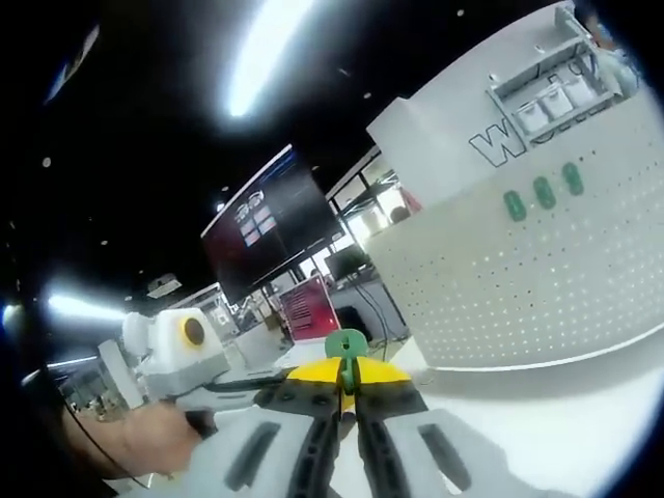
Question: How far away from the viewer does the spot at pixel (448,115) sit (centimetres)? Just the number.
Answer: 211.8

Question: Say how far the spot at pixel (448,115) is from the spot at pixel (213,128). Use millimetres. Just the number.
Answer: 2684

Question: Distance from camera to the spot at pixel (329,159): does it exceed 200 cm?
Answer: Yes.

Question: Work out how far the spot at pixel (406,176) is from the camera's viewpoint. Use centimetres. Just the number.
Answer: 276.4

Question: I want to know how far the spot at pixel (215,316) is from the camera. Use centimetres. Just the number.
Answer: 499.0

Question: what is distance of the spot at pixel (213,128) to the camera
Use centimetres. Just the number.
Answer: 159.7

